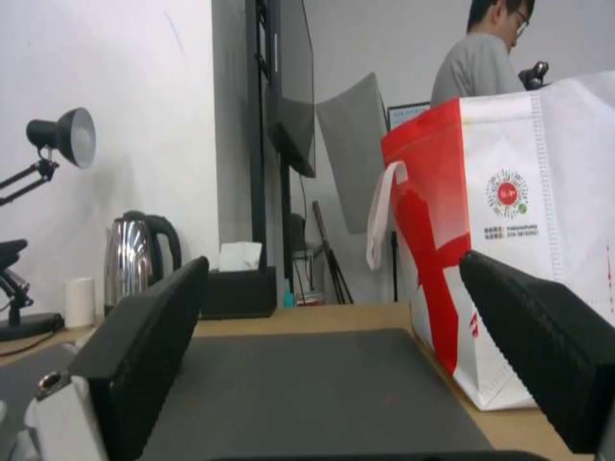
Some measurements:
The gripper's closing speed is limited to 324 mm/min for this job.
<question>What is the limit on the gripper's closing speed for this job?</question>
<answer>The gripper's closing speed is limited to 324 mm/min.</answer>
<question>For the surface at 239,267 and the surface at 241,169, which is farther from the camera? Answer in a sentence.</question>
<answer>That's the surface at 241,169.</answer>
<question>Does the surface at 515,177 or the desk at 320,317 sit farther from the camera? Answer in a sentence.</question>
<answer>The desk at 320,317, it's more distant.</answer>
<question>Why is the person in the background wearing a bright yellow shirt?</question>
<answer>The shirt is grey, not yellow.</answer>
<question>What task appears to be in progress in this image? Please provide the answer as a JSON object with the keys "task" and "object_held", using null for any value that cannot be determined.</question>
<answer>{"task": null, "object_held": null}</answer>
<question>the depth at the surface at 415,282? Tell me briefly.</question>
<answer>Looks like 46.9 cm.</answer>
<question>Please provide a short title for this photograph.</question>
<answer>Gripper View Across an Office Desk</answer>
<question>What depth does the camera see the surface at 473,109 at? Answer in a sentence.</question>
<answer>It's roughly 38.2 cm from the lens.</answer>
